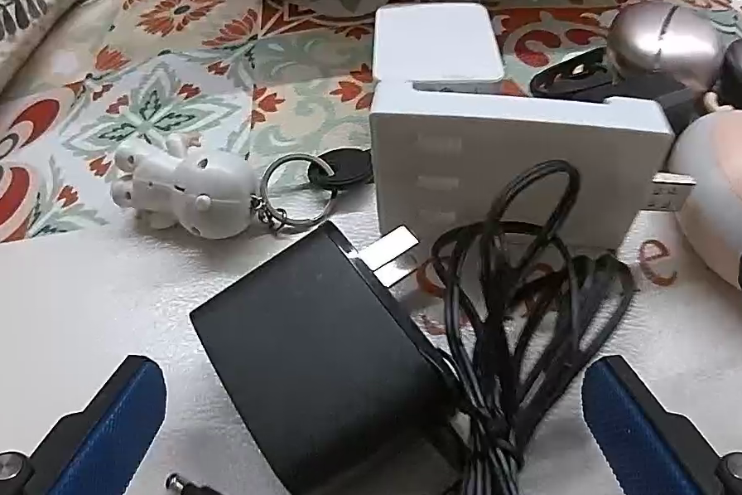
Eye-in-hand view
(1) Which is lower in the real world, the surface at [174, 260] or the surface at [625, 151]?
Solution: It's the surface at [174, 260].
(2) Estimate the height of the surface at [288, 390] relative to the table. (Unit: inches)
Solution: It's 1.1 inches up.
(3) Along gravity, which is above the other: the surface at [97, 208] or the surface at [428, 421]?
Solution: It's the surface at [428, 421].
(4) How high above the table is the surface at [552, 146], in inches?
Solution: It's 1.6 inches up.
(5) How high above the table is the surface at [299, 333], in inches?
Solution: It's 1.1 inches up.
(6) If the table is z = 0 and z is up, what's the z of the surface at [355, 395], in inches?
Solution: Its height is 1.1 inches.
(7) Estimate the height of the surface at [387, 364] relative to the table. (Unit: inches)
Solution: Its height is 1.2 inches.
